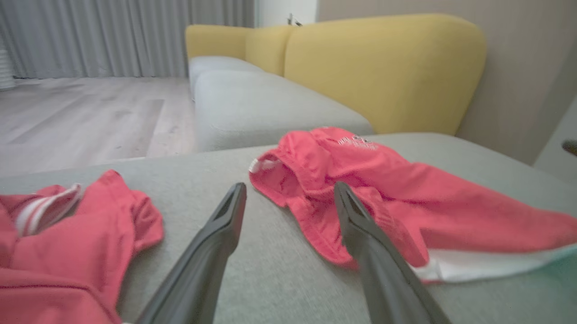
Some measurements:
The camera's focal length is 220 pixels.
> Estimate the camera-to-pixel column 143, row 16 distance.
253.5 cm
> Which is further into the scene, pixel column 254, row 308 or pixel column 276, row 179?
pixel column 276, row 179
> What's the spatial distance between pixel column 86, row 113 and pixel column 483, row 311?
215.0 cm
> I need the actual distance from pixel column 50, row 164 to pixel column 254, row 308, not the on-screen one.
128.0 cm
